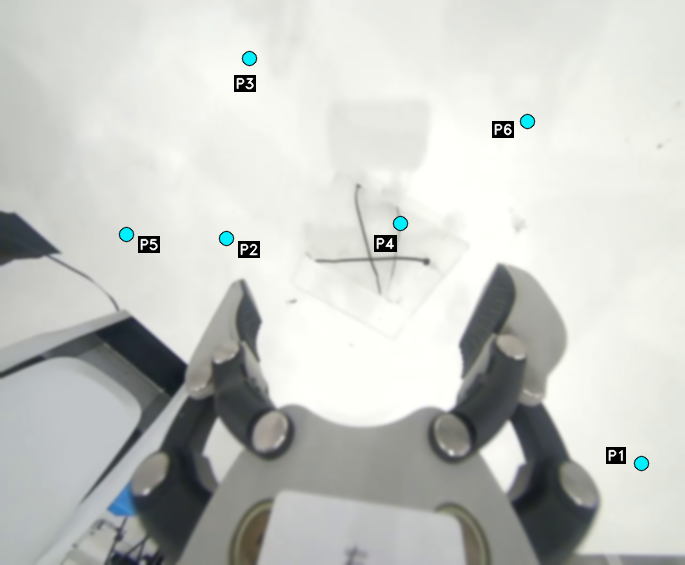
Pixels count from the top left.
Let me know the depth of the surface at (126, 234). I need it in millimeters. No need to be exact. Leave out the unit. 242
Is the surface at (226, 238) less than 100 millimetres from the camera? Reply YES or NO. NO
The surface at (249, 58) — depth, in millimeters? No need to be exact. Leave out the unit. 158
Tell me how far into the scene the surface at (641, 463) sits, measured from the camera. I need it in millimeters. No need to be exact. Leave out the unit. 232
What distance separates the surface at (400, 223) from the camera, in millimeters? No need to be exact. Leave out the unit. 184
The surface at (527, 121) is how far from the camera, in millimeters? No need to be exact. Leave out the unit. 143
